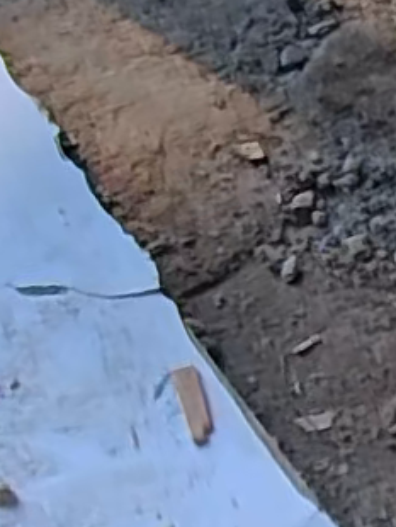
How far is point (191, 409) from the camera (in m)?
0.318
